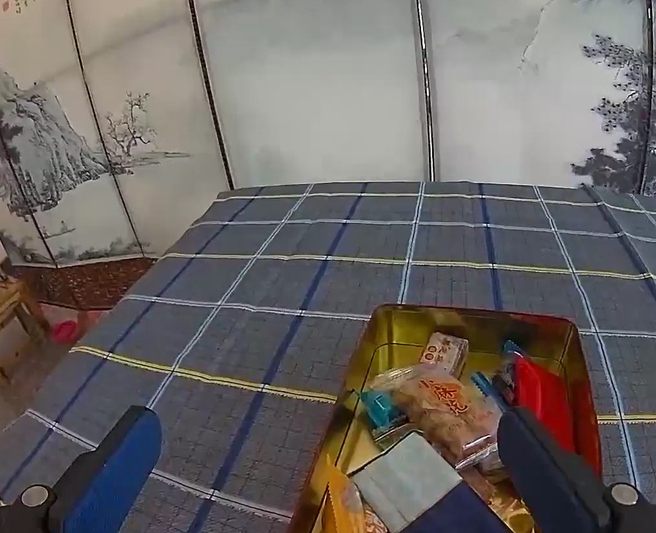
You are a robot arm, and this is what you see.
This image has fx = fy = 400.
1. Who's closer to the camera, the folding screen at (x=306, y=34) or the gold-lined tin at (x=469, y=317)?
The gold-lined tin is the nearer one.
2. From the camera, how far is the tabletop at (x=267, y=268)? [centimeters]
Its depth is about 52.2 cm.
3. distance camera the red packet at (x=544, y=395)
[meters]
Roughly 0.260 m.
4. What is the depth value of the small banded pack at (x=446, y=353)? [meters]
Its depth is about 0.318 m.
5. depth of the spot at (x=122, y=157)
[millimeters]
The camera is 1105 mm from the spot at (x=122, y=157).
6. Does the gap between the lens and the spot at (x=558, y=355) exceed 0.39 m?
nope
